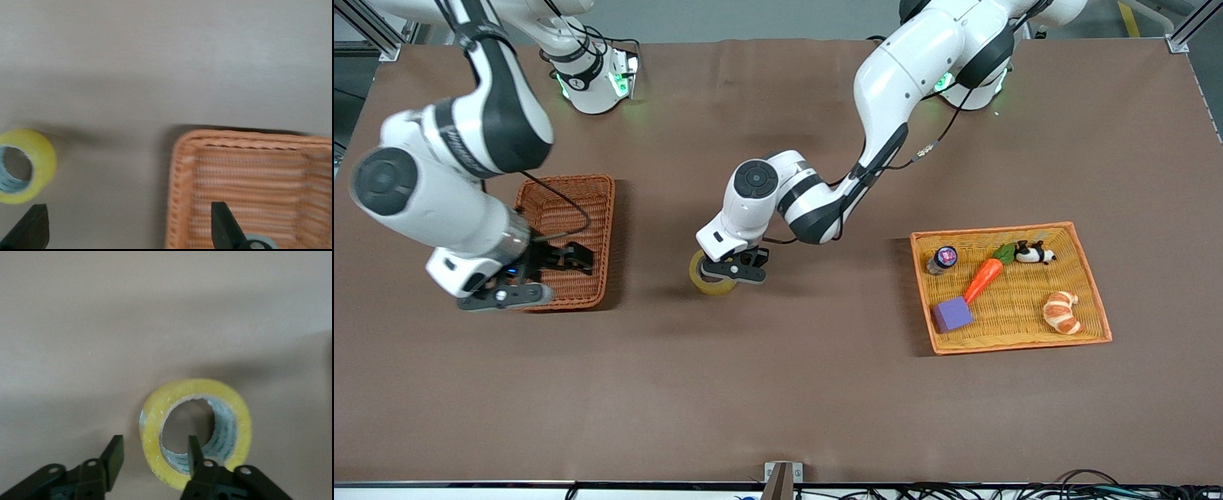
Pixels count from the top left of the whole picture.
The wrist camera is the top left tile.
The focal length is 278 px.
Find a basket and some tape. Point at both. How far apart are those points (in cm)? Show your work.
Basket: at (261, 184), depth ≈ 43.1 cm
Tape: at (39, 149), depth ≈ 41.1 cm
Offset across the image ≈ 34.4 cm
Depth offset = 43.1 - 41.1 = 2.0 cm
Straight-line distance = √(offset across the image² + depth offset²) = √(34.4² + 2.0²) = 34.5 cm
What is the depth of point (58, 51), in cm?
42.3
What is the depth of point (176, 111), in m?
0.423
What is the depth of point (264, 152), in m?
0.423
